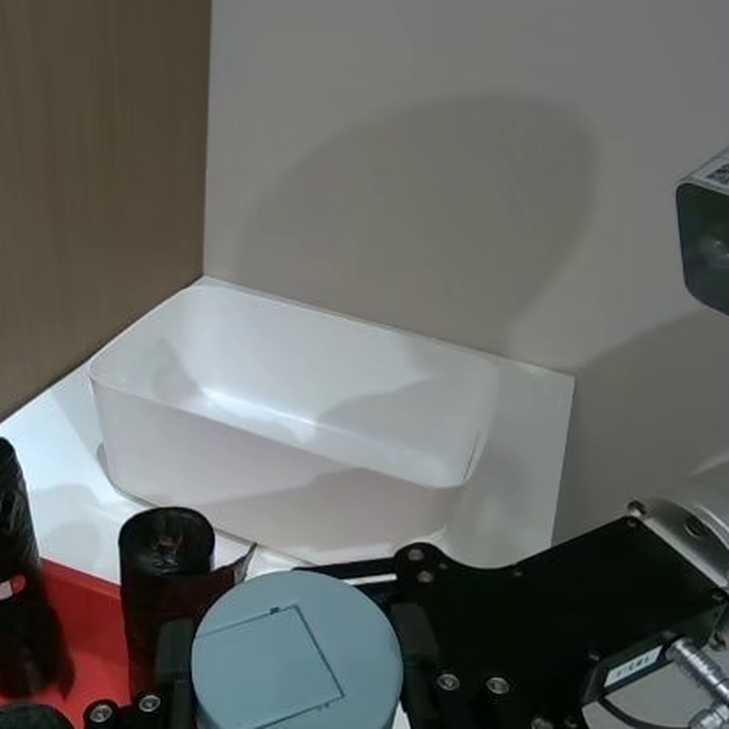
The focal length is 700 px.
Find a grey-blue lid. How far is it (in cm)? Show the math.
Pixel: (294, 652)
Opposite edges: (195, 685), (401, 669)
Apparent size = sqrt((401 - 195)^2 + (685 - 669)^2) = 207 px
True size: about 4.8 cm
Depth = focal length * true size / apparent size = 700 * 4.8 / 207 = 16.2 cm
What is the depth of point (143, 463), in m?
0.55
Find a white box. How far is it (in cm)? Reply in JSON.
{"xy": [319, 432], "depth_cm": 67.4}
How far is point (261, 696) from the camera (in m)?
0.16
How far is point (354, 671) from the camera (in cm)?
16.3
